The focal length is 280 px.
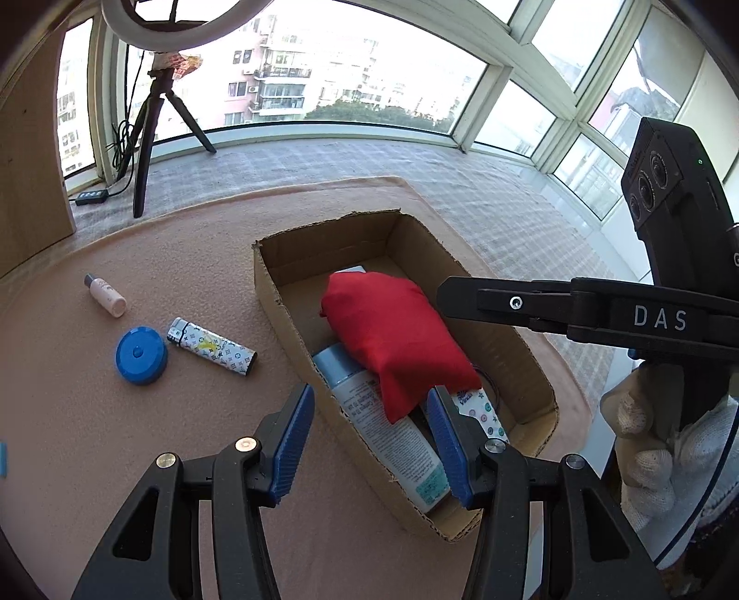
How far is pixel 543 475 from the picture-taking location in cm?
6.3

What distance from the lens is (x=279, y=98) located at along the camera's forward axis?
1.322ft

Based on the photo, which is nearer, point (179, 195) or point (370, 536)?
point (370, 536)

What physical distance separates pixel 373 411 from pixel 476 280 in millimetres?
120

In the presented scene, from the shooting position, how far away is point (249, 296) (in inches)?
9.83

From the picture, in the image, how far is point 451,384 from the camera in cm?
20.0

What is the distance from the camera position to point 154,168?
1.035ft

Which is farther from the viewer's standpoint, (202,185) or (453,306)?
(202,185)

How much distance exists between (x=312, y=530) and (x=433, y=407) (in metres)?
0.14

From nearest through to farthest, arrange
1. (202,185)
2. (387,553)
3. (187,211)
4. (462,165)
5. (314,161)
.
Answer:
(387,553) < (187,211) < (202,185) < (314,161) < (462,165)

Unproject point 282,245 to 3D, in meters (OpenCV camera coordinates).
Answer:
(-0.075, -0.058, 0.226)

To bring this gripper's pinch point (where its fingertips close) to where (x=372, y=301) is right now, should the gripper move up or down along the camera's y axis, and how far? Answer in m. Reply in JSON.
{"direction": "up", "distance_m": 0.044}

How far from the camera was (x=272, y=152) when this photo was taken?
0.42 m

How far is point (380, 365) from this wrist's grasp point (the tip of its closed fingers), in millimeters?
40

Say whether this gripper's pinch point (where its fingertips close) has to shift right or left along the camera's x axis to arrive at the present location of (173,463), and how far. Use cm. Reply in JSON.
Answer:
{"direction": "left", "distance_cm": 5.9}

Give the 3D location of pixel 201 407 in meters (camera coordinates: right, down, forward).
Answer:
(-0.131, 0.071, 0.182)

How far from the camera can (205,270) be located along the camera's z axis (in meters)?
0.25

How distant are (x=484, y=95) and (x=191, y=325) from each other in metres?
0.88

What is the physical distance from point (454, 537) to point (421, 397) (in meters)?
0.10

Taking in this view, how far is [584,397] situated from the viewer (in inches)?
12.29

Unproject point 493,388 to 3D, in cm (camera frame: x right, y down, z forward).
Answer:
(12.4, 7.5, 26.1)

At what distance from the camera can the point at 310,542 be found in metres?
0.15

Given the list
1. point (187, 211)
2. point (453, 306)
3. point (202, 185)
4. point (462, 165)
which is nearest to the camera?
point (453, 306)

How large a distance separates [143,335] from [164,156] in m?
0.36

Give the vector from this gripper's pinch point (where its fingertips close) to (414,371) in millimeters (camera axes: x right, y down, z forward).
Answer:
(28, 1, 47)

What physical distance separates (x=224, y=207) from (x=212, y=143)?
0.20 meters
